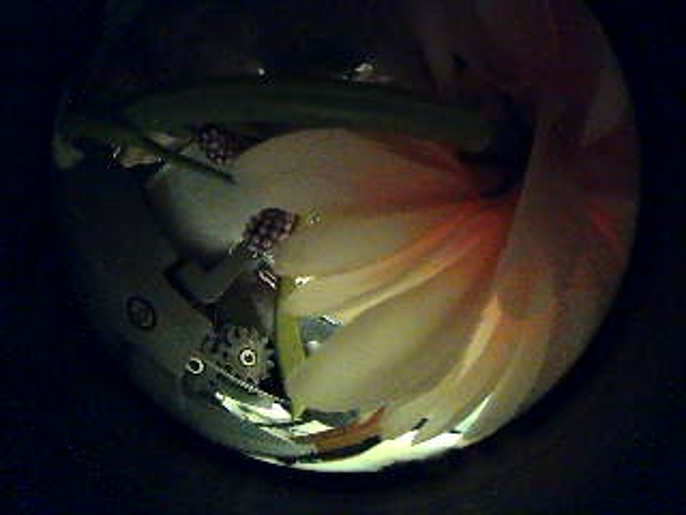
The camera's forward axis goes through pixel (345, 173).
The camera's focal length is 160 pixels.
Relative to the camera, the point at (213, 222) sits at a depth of 115.6 centimeters.
